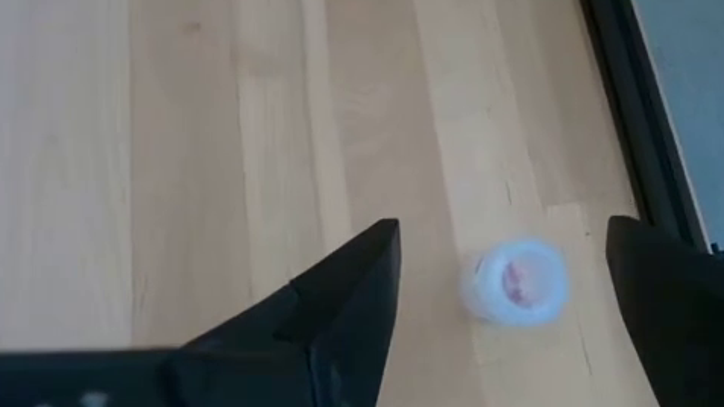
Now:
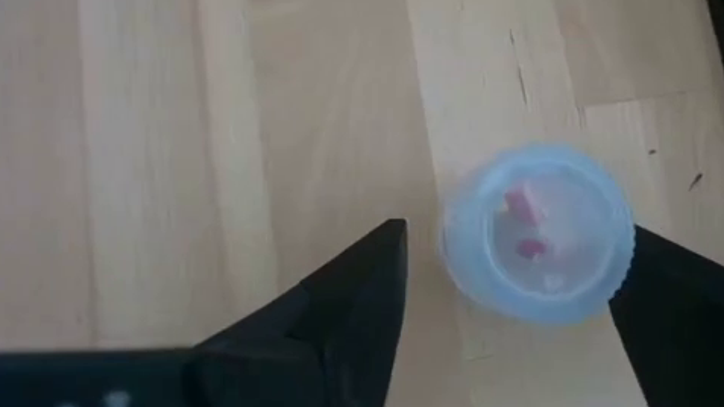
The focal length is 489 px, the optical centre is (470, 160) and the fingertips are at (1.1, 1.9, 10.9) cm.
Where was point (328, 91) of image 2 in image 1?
[393, 204]
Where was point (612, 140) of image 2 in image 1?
[563, 227]
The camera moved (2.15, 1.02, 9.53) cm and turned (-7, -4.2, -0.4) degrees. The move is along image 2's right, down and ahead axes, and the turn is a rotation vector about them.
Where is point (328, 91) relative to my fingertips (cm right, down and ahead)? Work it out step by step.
Same point in image 1: (393, 204)
Lens distortion: small
Corrected for the turn = (393, 204) rotated by (7, 4.2, 0.4) degrees = (430, 144)
Parallax in x = 430 - 328 = 102 px
Pixels from centre = 430 - 470 = -40 px
Depth = (focal length × move right - pixels from centre × move ahead) / parallax = (489 × 2.15 - (-40) × 9.53) / 102 = (1051.35 - (-381.2)) / 102 = 1432.55 / 102 = 14.0 cm
Right of the camera = (x - centre x) × depth / focal length = (328 - 470) × 14.0 / 489 = -4.1 cm
Down from the camera = (y - centre y) × depth / focal length = (91 - 160) × 14.0 / 489 = -2.0 cm
Offset = (right, down, depth) - fingertips = (-4.1, -2.0, 14.0) - (1.1, 1.9, 10.9) = (-5.2, -3.9, 3.1) cm
Between the fingers? no
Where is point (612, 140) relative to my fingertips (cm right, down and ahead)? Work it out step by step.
Same point in image 1: (563, 227)
Lens distortion: small
Corrected for the turn = (563, 227) rotated by (7, 4.2, 0.4) degrees = (599, 168)
Parallax in y = 168 - 140 = 28 px
Pixels from centre = 168 - 160 = 8 px
Depth = (focal length × move down - pixels from centre × move ahead) / parallax = (489 × 1.02 - 8 × 9.53) / 28 = (498.78 - 76.24) / 28 = 422.54 / 28 = 15.1 cm
Right of the camera = (x - centre x) × depth / focal length = (612 - 470) × 15.1 / 489 = 4.4 cm
Down from the camera = (y - centre y) × depth / focal length = (140 - 160) × 15.1 / 489 = -0.6 cm
Offset = (right, down, depth) - fingertips = (4.4, -0.6, 15.1) - (1.1, 1.9, 10.9) = (3.3, -2.5, 4.2) cm
Between the fingers? no
